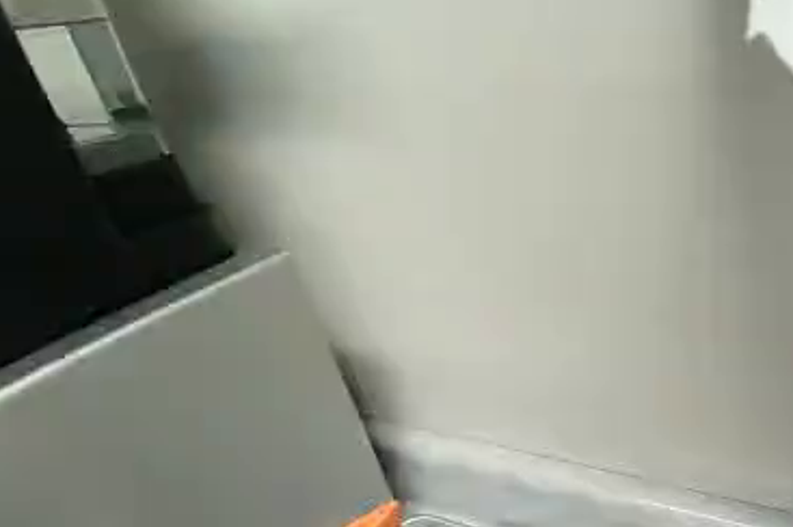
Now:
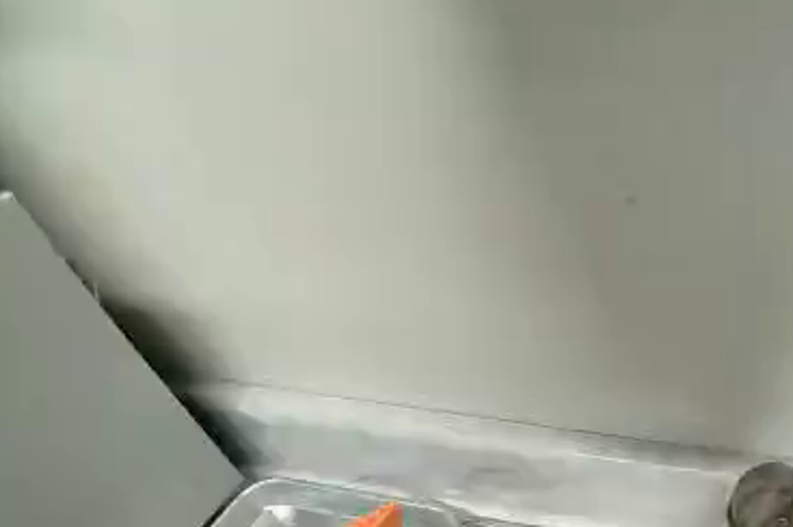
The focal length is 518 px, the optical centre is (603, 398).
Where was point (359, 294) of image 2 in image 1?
[550, 358]
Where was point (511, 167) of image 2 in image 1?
[726, 261]
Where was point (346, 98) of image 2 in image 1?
[591, 197]
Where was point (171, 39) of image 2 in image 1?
[451, 143]
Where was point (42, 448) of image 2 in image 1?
[277, 471]
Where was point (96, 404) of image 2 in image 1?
[319, 437]
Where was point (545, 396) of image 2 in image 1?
[704, 463]
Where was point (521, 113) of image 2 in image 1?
[749, 218]
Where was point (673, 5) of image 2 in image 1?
out of view
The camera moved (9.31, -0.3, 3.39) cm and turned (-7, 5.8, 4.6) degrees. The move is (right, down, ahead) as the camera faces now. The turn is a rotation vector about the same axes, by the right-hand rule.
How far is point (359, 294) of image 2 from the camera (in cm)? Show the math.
Same point in image 1: (550, 358)
Lens distortion: small
Without the rotation = (550, 358) rotated by (7, -5.8, -4.6) degrees = (489, 299)
Parallax in x = 489 - 359 = 130 px
Pixels from centre = 489 - 603 = -114 px
Depth = (focal length · move right - pixels from centre · move ahead) / parallax = (518 · 9.31 - (-114) · 3.39) / 130 = (4822.58 - (-386.46)) / 130 = 5209.04 / 130 = 40.1 cm
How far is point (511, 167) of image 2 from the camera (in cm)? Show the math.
Same point in image 1: (726, 261)
Lens distortion: small
Without the rotation = (726, 261) rotated by (7, -5.8, -4.6) degrees = (662, 186)
Parallax in x = 662 - 511 = 151 px
Pixels from centre = 662 - 603 = 59 px
Depth = (focal length · move right - pixels from centre · move ahead) / parallax = (518 · 9.31 - 59 · 3.39) / 151 = (4822.58 - 200.01) / 151 = 4622.57 / 151 = 30.6 cm
